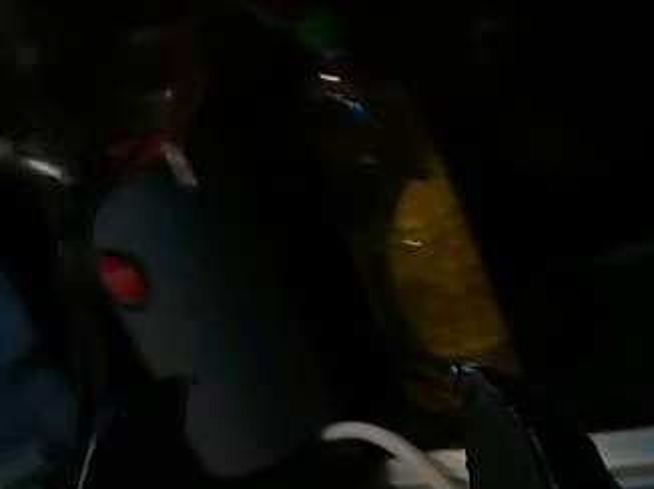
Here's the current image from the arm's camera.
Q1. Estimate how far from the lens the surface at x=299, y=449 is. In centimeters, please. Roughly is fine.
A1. 52 cm

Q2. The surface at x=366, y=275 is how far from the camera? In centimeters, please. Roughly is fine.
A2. 52 cm

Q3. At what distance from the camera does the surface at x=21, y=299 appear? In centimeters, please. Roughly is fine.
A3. 67 cm

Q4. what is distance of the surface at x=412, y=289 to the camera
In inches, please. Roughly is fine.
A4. 20 in

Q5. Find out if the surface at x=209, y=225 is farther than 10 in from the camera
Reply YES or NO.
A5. YES

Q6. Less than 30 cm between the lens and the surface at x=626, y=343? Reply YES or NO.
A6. NO

